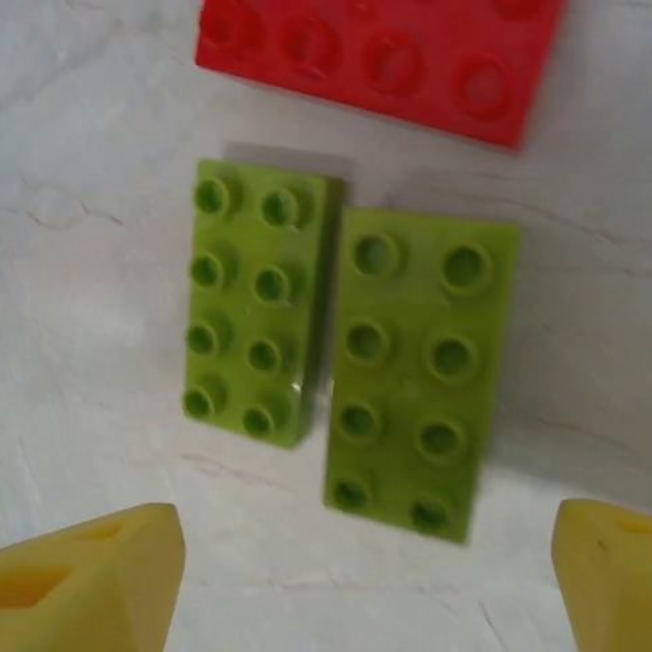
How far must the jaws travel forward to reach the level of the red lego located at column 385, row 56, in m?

0.032m.

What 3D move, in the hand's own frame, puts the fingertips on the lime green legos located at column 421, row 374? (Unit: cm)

Right 1.0cm, up 2.0cm and forward 1.8cm.

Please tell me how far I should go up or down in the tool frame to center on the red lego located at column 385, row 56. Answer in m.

Up 0.074m.

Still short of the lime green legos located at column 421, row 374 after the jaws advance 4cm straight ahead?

No.

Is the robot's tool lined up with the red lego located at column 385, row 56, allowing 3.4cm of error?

No.

